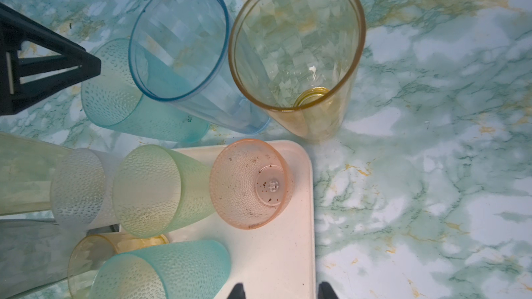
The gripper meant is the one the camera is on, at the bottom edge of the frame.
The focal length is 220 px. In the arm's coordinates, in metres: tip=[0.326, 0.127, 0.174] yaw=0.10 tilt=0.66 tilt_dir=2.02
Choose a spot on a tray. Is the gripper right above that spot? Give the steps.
Tray: pixel (272, 252)
Spot straight below the gripper: (314, 239)
Offset right in the image: about -0.049 m
Offset up in the image: about -0.017 m
Image right, in the arm's axes = (cos(yaw), sin(yaw)) = (cos(0.10), sin(0.10)) = (0.995, 0.100)
Image up, in the arm's axes = (-sin(yaw), cos(yaw)) = (-0.100, 0.995)
Move = offset right * image right + offset up * image up = -0.049 * (0.995, 0.100) + (-0.017) * (-0.100, 0.995) = (-0.047, -0.022) m
New position = tip + move = (0.326, 0.127) + (-0.047, -0.022) = (0.279, 0.105) m
Length of the move = sqrt((-0.047)^2 + (-0.022)^2) = 0.052 m
Lined up (within 0.02 m)? 0.052 >= 0.02, so no
